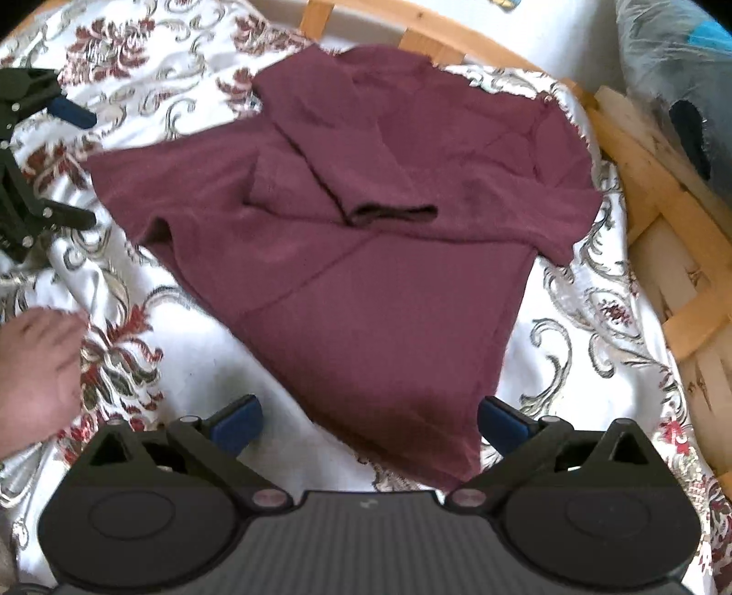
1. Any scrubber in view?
No.
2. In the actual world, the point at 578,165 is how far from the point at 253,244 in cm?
About 44.0 cm.
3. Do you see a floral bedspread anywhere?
Yes.
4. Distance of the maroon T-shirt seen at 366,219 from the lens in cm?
About 25.8 cm.
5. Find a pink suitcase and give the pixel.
I can't see the pink suitcase here.
